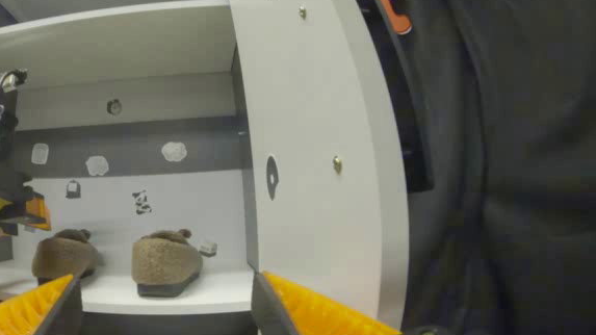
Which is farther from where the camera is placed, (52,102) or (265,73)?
(52,102)

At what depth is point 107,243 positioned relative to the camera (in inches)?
22.05

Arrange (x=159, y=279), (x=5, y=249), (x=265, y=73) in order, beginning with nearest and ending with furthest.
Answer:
(x=265, y=73), (x=159, y=279), (x=5, y=249)

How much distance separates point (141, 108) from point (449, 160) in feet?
2.637

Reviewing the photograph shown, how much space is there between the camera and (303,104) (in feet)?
0.668

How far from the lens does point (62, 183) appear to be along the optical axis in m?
0.549

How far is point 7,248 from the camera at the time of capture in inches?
18.60

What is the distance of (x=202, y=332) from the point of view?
0.563 metres

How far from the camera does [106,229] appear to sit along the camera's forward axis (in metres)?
0.564

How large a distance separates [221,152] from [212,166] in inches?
1.45

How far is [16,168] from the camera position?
0.512 m

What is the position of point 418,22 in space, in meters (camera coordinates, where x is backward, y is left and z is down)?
(-0.906, -0.415, -0.469)

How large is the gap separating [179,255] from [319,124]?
29.7 cm

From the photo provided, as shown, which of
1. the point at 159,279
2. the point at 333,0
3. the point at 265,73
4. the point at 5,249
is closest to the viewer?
the point at 333,0

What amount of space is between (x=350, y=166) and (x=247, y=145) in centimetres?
40.9

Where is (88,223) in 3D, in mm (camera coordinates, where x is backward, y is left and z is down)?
(-555, 401, 136)

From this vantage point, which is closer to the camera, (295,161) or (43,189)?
(295,161)

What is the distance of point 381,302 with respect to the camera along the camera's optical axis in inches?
4.93

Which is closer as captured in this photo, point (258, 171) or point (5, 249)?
point (258, 171)

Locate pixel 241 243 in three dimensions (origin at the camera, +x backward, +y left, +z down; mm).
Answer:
(-628, 101, 168)

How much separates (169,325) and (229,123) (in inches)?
18.64

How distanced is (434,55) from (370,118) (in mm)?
928

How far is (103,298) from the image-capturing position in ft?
1.113
